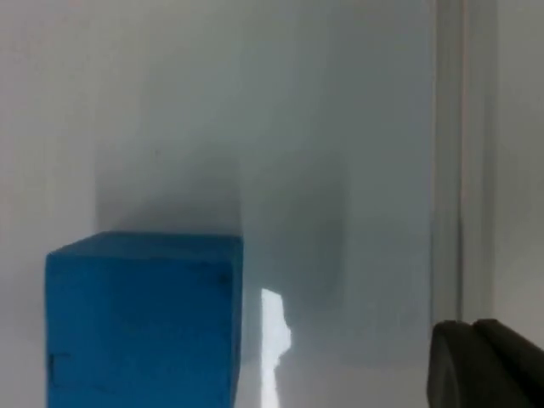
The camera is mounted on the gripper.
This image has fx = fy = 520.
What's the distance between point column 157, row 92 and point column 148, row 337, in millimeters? 91 millimeters
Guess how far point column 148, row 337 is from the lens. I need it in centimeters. 14.0 centimeters
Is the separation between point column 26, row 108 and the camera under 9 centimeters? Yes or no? no
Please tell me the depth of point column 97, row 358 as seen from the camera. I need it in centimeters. 14.1 centimeters
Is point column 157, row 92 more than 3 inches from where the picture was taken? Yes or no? yes
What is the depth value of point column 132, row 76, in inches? 7.3 inches
